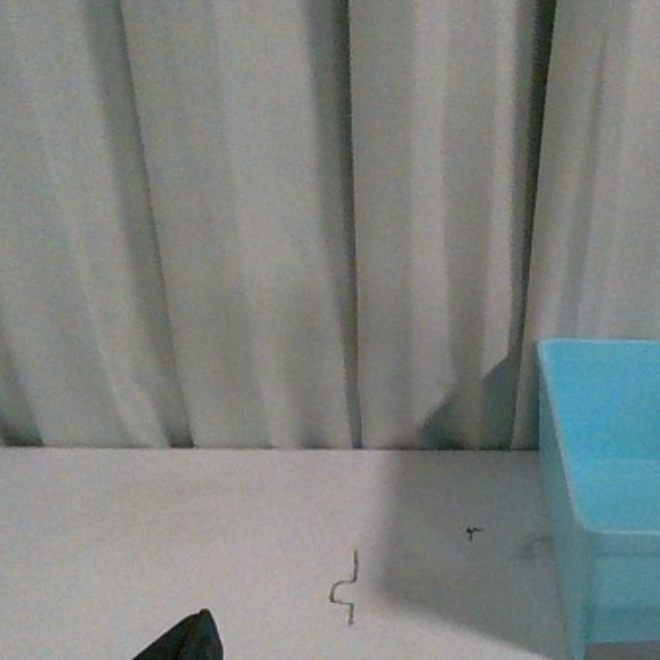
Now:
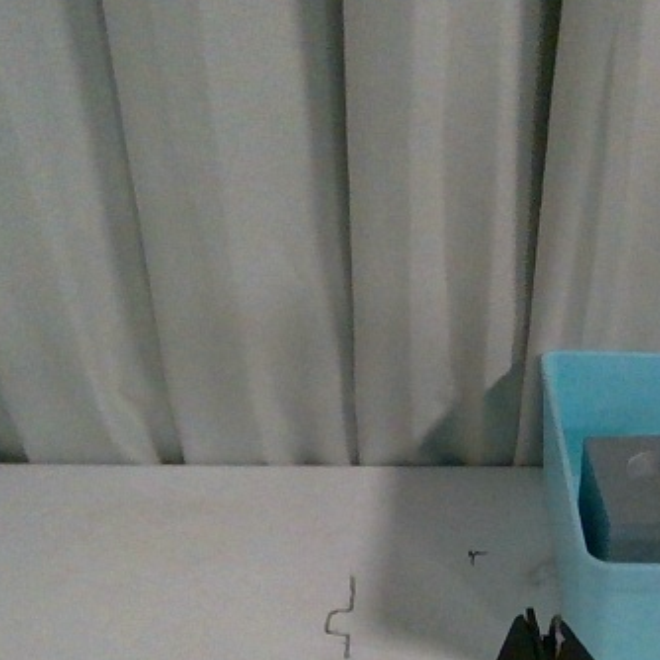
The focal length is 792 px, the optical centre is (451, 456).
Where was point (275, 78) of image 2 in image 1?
[284, 74]
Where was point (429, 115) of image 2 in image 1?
[430, 110]
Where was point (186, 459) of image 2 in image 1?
[195, 443]
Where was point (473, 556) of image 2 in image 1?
[470, 532]
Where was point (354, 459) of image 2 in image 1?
[357, 443]
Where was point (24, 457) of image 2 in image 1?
[39, 441]
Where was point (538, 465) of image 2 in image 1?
[534, 448]
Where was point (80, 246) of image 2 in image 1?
[96, 235]
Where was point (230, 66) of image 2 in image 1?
[241, 63]
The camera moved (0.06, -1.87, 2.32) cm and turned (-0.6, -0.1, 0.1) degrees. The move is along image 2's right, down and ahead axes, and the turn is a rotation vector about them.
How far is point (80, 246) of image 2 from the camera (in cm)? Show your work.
In image 1: (96, 235)
Lens distortion: small
Without the rotation = (96, 235) rotated by (0.6, 0.1, -0.1) degrees = (96, 227)
Parallax in y = 227 - 246 = -19 px
Pixels from centre = 227 - 456 = -229 px
Depth = (focal length * move down - pixels from centre * move ahead) / parallax = (792 * (-1.87) - (-229) * 2.32) / (-19) = (-1481.04 - (-531.28)) / (-19) = -949.76 / (-19) = 50.0 cm
